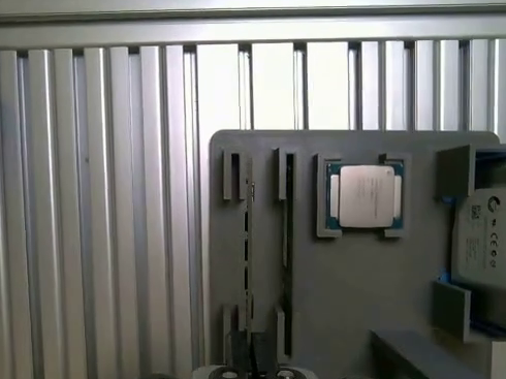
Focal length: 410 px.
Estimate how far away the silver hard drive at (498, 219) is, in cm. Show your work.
Actual span ≈ 10.9 cm
Edge pixels: (498, 153), (498, 333)
Apparent span = 333 − 153 = 180 px
Depth = focal length × actual span / apparent span = 410 × 10.9 / 180 = 24.8 cm
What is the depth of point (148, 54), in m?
0.292
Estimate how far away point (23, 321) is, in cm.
29.8
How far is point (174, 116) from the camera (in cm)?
29.4
